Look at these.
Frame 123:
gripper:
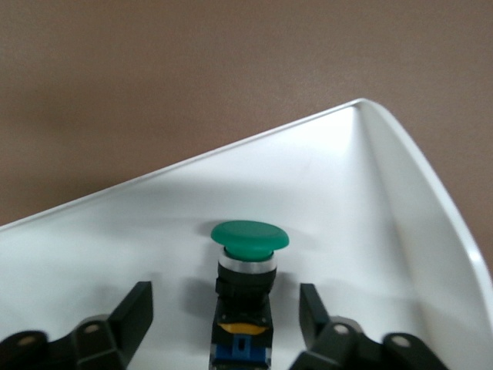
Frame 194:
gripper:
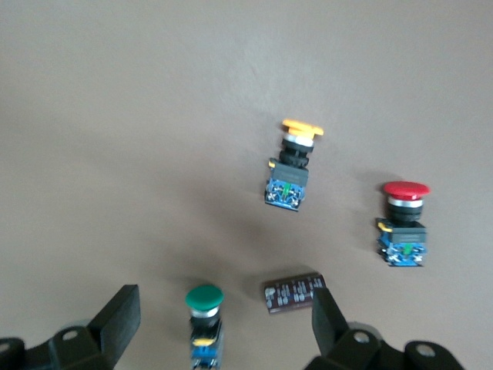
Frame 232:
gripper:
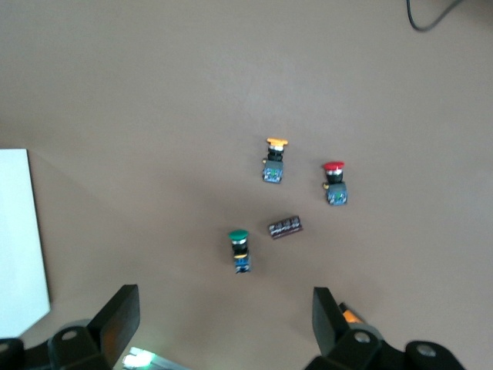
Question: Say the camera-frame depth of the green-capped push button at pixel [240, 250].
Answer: 57.3 cm

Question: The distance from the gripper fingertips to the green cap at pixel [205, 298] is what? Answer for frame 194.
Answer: 14.9 cm

